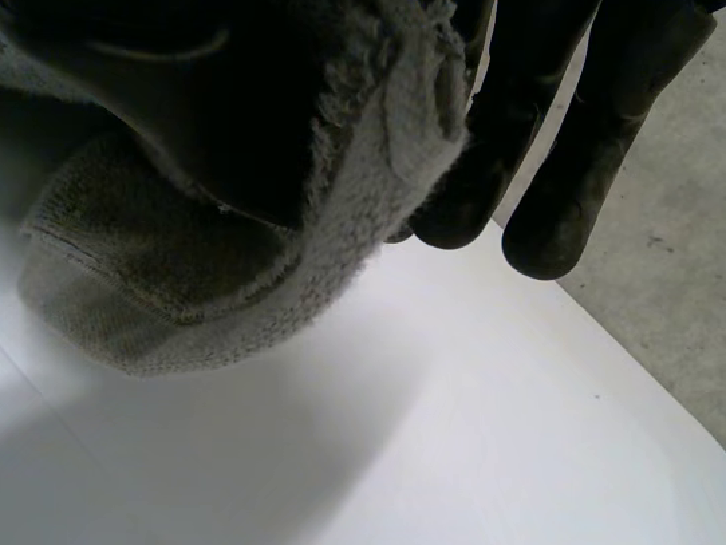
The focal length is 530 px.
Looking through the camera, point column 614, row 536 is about two hundred eighty-seven millimetres away.
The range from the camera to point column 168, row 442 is one hundred sixty-five millimetres.
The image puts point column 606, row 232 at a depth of five hundred eighty millimetres.
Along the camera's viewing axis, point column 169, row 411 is one hundred seventy-three millimetres out.
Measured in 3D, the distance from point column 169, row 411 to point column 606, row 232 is five hundred thirty-four millimetres.
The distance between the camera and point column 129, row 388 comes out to one hundred seventy millimetres.
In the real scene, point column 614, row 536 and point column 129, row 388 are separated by two hundred sixty-nine millimetres, point to point.
